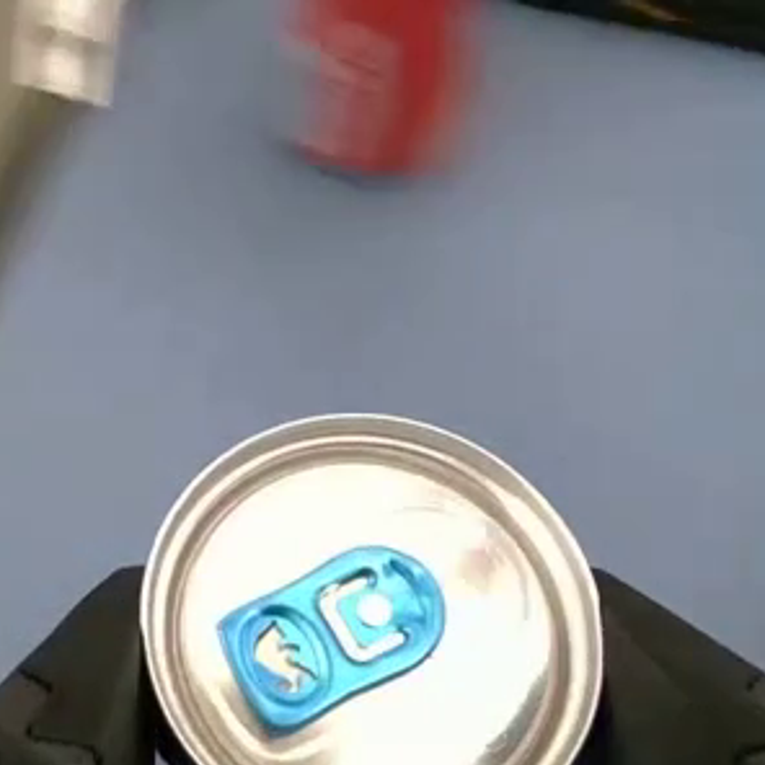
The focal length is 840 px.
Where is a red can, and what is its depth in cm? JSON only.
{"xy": [386, 47], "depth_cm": 24.9}
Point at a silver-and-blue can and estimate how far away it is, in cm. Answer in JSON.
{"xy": [373, 611], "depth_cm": 8.7}
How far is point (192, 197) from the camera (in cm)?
29.7
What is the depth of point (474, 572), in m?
0.091
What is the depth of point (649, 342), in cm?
27.9
